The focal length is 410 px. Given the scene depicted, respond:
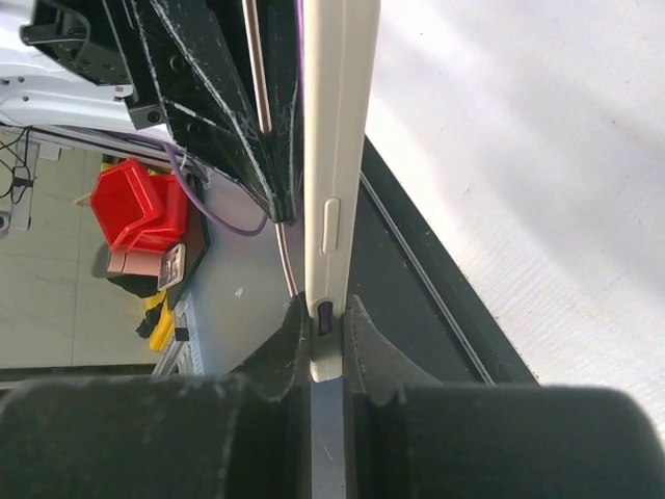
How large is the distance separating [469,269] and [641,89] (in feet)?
0.482

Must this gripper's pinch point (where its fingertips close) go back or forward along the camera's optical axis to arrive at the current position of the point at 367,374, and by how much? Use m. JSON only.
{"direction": "back", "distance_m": 0.072}

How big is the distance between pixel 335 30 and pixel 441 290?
27.2 cm

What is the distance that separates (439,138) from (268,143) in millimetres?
231

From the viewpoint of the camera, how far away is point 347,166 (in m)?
0.087

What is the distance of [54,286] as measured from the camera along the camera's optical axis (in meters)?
2.650

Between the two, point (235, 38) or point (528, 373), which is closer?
point (235, 38)

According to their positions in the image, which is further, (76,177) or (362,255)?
(76,177)

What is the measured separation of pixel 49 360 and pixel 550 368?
2.856m

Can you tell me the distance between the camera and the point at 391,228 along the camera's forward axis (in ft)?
1.225

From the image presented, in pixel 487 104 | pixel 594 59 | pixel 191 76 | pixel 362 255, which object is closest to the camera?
pixel 191 76

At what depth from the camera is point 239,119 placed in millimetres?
147

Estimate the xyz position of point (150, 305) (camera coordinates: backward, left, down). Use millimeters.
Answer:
(-2754, 1252, 341)

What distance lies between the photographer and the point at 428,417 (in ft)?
0.105

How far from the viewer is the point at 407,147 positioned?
1.214 feet

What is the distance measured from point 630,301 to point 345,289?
18.7cm

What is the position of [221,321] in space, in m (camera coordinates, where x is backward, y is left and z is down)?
(-0.661, 0.183, 0.109)

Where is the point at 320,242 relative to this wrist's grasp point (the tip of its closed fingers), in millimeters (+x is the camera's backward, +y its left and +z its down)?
(49, 2, -21)

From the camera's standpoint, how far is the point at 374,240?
1.270 feet

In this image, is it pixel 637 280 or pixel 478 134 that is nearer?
pixel 637 280

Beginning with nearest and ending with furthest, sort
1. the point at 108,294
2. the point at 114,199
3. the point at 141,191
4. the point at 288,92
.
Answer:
the point at 288,92
the point at 141,191
the point at 114,199
the point at 108,294

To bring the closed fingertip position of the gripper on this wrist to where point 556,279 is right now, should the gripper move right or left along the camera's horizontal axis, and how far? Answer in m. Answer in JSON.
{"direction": "right", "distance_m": 0.139}

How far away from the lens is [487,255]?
28.9 cm

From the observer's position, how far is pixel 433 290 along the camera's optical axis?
0.324 metres

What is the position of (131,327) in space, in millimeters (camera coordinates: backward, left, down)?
(-2773, 1392, 501)

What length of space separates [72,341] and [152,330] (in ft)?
1.517

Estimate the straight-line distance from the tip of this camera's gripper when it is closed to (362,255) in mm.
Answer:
250
